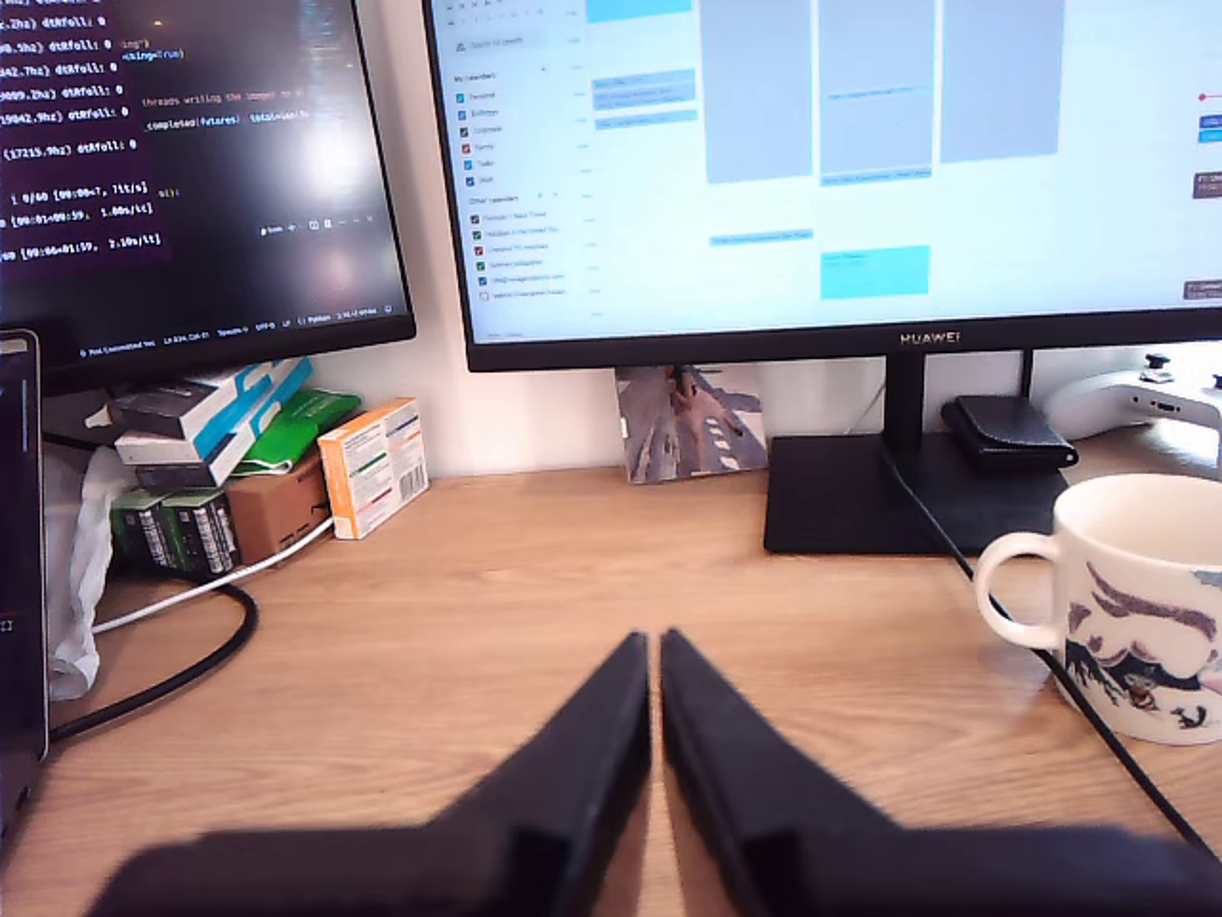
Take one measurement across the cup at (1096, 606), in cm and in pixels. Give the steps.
Physical size ≈ 9.6 cm
Edge pixels: (1096, 478), (1096, 713)
Apparent size = 713 − 478 = 235 px
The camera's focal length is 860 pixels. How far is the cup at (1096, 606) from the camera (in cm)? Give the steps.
Distance from the camera = focal length × physical size ÷ apparent size = 860 × 9.6 ÷ 235 = 35.1 cm
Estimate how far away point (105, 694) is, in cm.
46.5
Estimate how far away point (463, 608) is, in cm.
49.6
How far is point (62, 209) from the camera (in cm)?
50.7
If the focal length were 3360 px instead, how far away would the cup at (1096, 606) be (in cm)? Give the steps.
Distance from the camera = focal length × physical size ÷ apparent size = 3360 × 9.6 ÷ 235 = 137.3 cm
